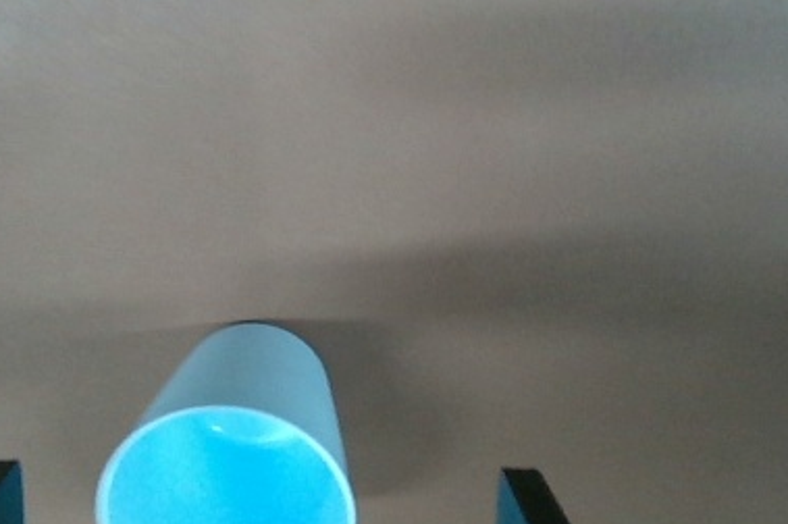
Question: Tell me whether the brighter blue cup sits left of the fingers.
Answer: Yes

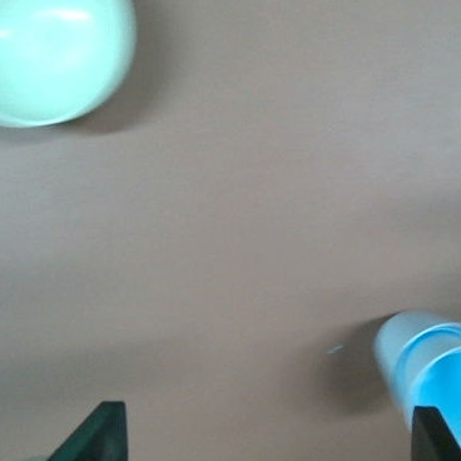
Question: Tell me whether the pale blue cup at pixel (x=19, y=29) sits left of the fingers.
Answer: Yes

